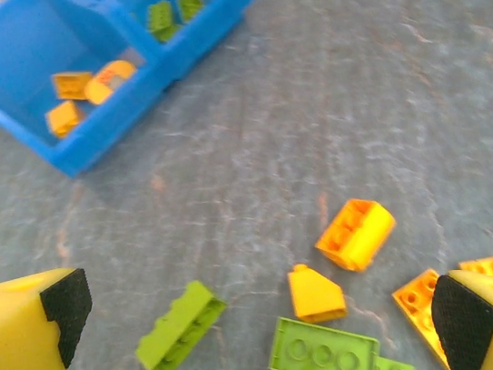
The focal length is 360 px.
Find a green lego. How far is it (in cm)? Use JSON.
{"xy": [180, 330], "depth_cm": 24.5}
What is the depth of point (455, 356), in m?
0.085
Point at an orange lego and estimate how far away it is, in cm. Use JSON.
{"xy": [357, 233], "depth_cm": 24.3}
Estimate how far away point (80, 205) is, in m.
0.376
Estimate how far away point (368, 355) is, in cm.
22.0
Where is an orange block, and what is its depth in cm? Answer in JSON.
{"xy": [413, 298], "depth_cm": 23.1}
